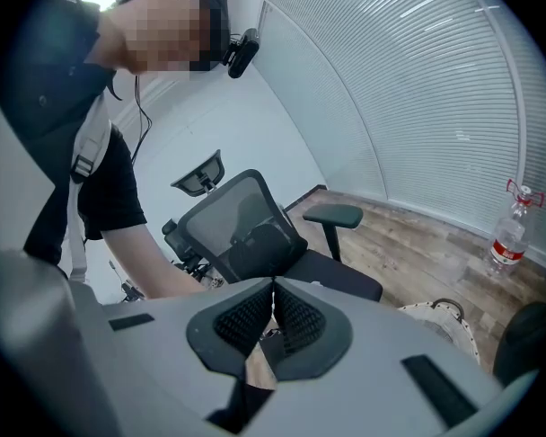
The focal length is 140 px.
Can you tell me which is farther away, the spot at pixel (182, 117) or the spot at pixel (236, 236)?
spot at pixel (182, 117)

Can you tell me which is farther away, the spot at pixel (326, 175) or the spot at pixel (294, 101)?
spot at pixel (326, 175)

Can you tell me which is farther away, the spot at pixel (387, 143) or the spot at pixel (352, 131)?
spot at pixel (352, 131)

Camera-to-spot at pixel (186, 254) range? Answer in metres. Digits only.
1.95

